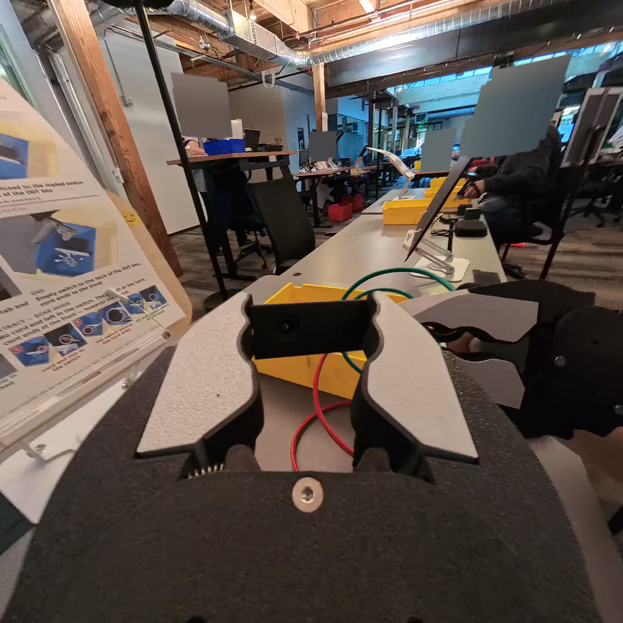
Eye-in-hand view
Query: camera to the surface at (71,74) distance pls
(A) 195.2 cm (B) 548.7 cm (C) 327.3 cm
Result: C
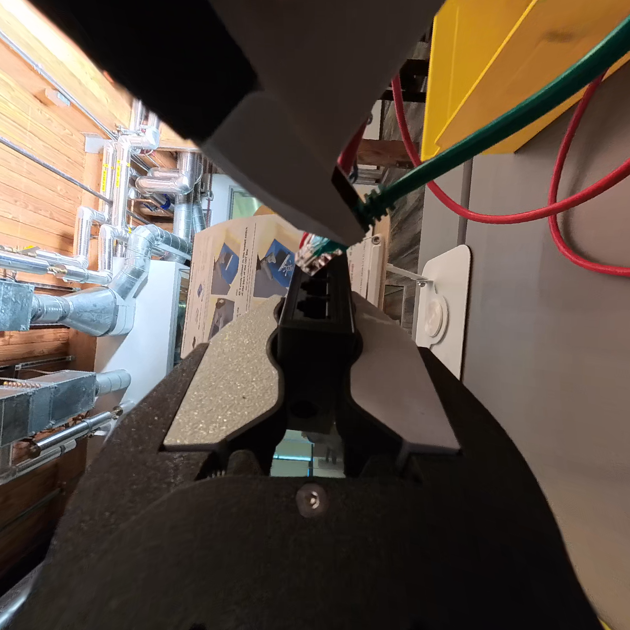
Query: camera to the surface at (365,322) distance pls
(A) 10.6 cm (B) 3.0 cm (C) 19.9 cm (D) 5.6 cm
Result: A
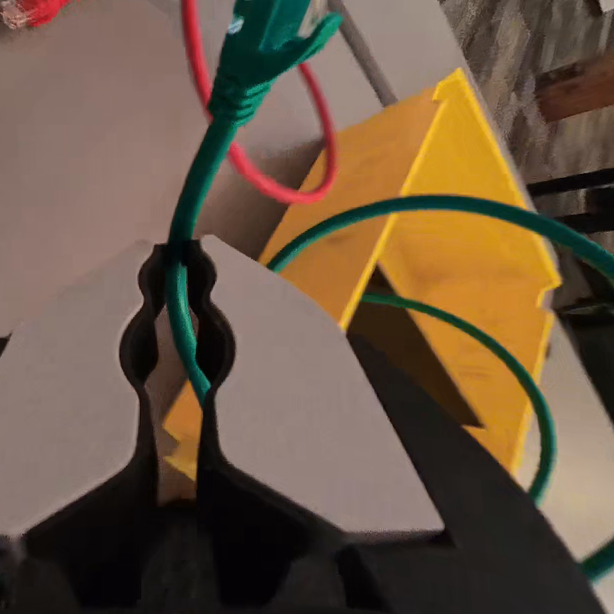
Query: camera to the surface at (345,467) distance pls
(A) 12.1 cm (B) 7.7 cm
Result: B
